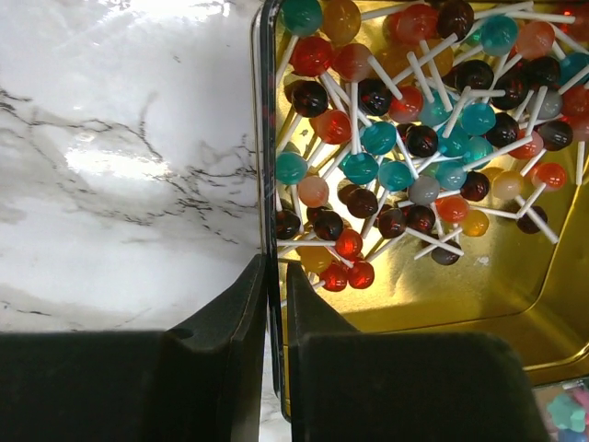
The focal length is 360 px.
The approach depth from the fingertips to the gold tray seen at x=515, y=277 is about 0.031 m.
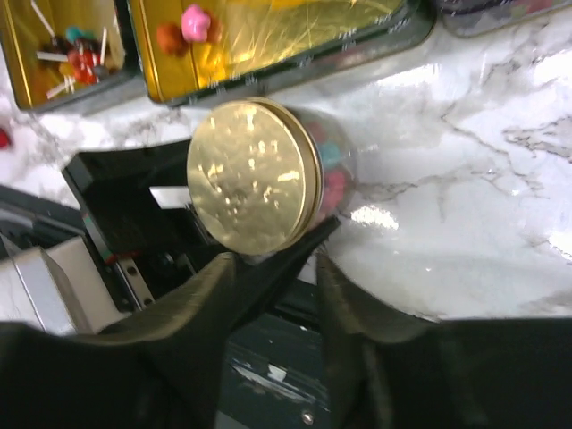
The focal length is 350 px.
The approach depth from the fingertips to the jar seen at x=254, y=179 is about 0.050 m.
